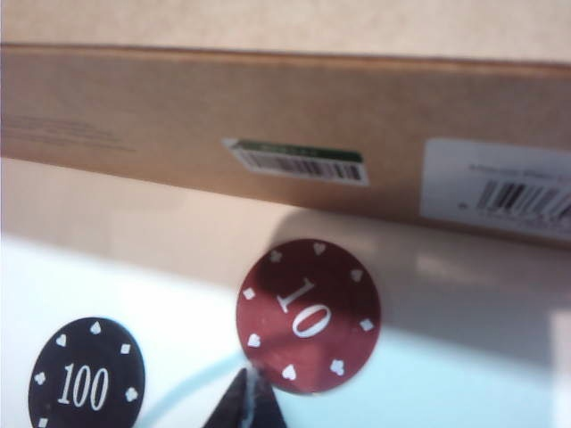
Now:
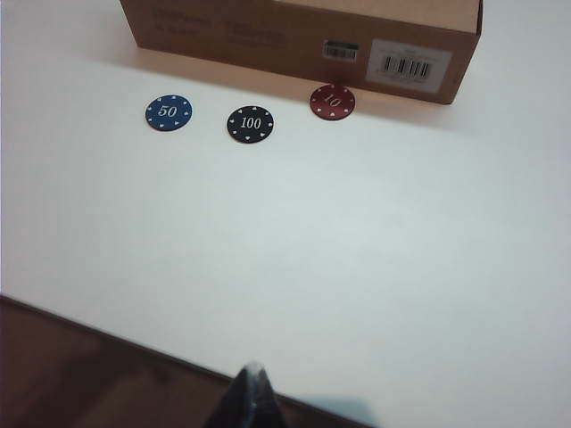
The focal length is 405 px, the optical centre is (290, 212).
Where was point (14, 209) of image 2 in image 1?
out of view
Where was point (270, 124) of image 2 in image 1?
[133, 392]
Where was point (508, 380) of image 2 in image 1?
out of view
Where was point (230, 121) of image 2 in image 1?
[37, 380]
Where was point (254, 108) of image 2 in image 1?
[96, 327]
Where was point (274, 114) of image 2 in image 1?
[144, 348]
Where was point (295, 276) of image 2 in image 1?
out of view
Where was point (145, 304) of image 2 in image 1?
out of view
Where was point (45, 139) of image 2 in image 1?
out of view
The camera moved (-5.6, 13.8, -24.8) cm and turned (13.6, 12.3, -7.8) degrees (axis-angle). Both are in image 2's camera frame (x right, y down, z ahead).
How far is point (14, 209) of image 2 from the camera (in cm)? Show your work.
In image 1: out of view, so can't triangulate
Estimated depth ≈ 30.2 cm
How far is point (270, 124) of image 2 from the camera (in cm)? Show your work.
In image 1: (133, 392)
Lens distortion: small
With the camera's turn undone = (133, 392) rotated by (-13.6, -12.3, 7.8) degrees = (-54, 522)
Disparity in y = 522 − 124 = 398 px
Pixels from centre = 522 − 212 = 310 px
Depth = (focal length × move down − pixels from centre × move ahead) ÷ disparity = (405 × 13.8 − 310 × (-24.8)) ÷ 398 = (5589 − (-7688)) ÷ 398 = 13277 ÷ 398 = 33.4 cm
